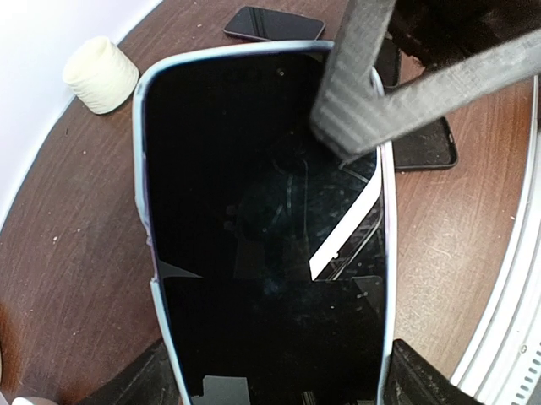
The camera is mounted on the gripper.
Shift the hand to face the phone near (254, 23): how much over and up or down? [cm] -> 4.1 cm to the left and 19.8 cm up
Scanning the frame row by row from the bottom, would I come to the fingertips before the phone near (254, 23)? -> yes
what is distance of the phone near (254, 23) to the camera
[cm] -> roughly 37.2 cm
